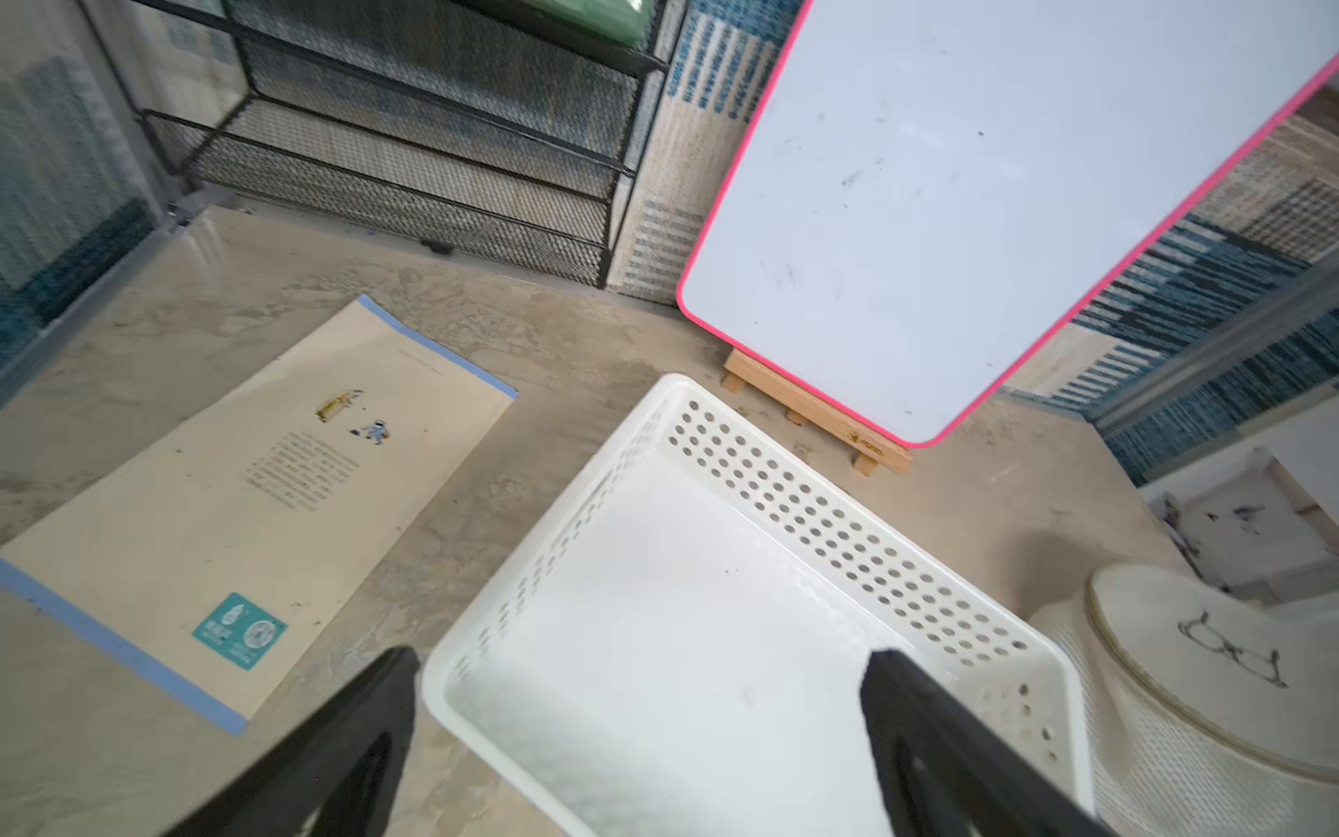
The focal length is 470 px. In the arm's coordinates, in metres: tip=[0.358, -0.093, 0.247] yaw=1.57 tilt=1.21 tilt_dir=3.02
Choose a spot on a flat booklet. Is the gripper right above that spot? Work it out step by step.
Flat booklet: at (254, 492)
Spot straight below the gripper: (524, 783)
Gap right in the image ~ -0.191 m
Gap up in the image ~ 0.134 m
Image right, in the arm's axes = (cos(yaw), sin(yaw)) = (cos(1.57), sin(1.57)) = (0.001, 1.000)
Image up, in the arm's axes = (-sin(yaw), cos(yaw)) = (-1.000, 0.001)
Move = gap right * image right + gap up * image up = -0.191 * (0.001, 1.000) + 0.134 * (-1.000, 0.001) = (-0.134, -0.191) m
Goal = tip + move = (0.358, -0.093) + (-0.134, -0.191) = (0.224, -0.284) m
Distance to move = sqrt((-0.134)**2 + (-0.191)**2) = 0.233 m
Lined up (within 0.02 m)? 0.233 >= 0.02, so no
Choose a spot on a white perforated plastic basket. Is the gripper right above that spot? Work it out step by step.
White perforated plastic basket: at (797, 492)
Spot straight below the gripper: (524, 783)
Gap right in the image ~ 0.164 m
Gap up in the image ~ 0.157 m
Image right, in the arm's axes = (cos(yaw), sin(yaw)) = (cos(1.57), sin(1.57)) = (0.001, 1.000)
Image up, in the arm's axes = (-sin(yaw), cos(yaw)) = (-1.000, 0.001)
Move = gap right * image right + gap up * image up = 0.164 * (0.001, 1.000) + 0.157 * (-1.000, 0.001) = (-0.157, 0.164) m
Goal = tip + move = (0.358, -0.093) + (-0.157, 0.164) = (0.201, 0.071) m
Distance to move = sqrt((-0.157)**2 + 0.164**2) = 0.227 m
Lined up (within 0.02 m)? 0.227 >= 0.02, so no
